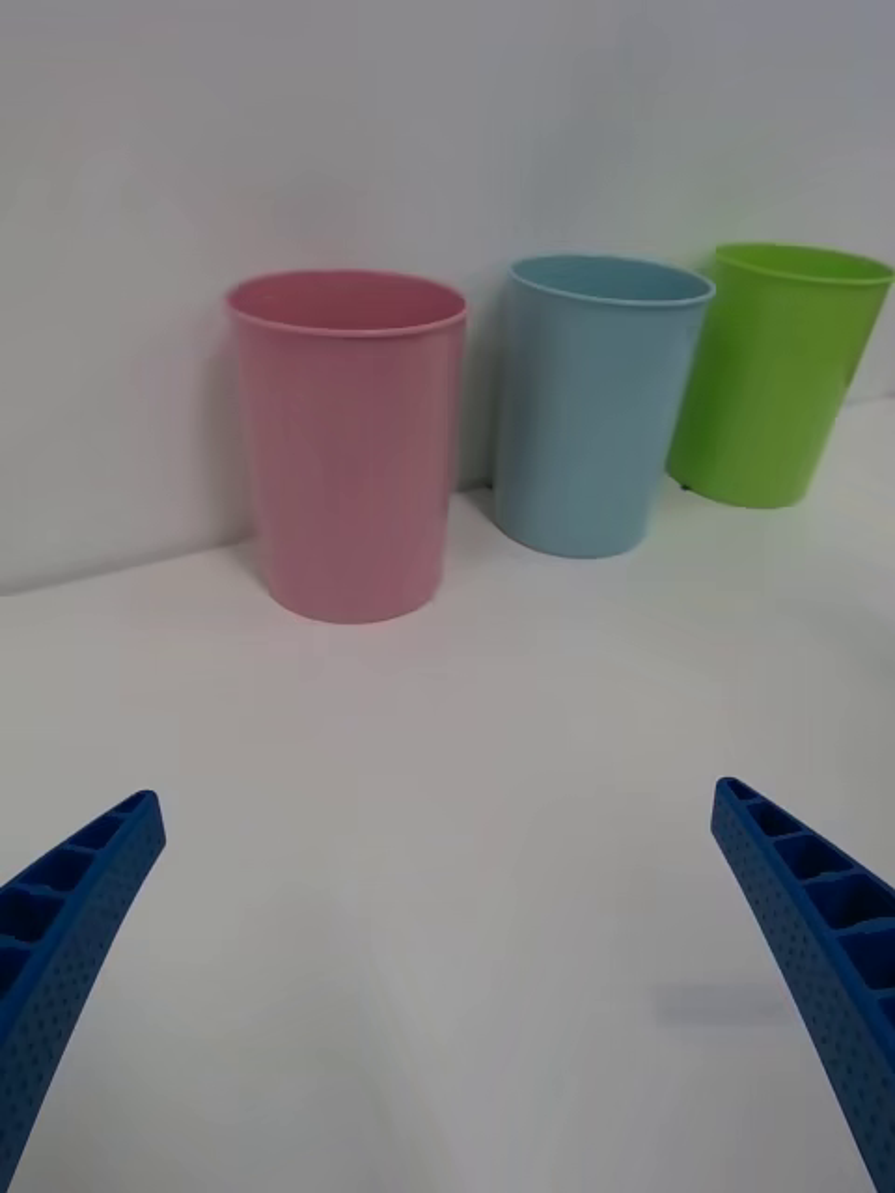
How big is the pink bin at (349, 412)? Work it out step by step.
True span ≈ 26.5 cm
Edges: (346, 271), (346, 621)
Span in pixels = 621 − 271 = 350 px
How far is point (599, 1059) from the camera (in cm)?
31.1
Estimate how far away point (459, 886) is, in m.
0.377
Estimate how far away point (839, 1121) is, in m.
0.297
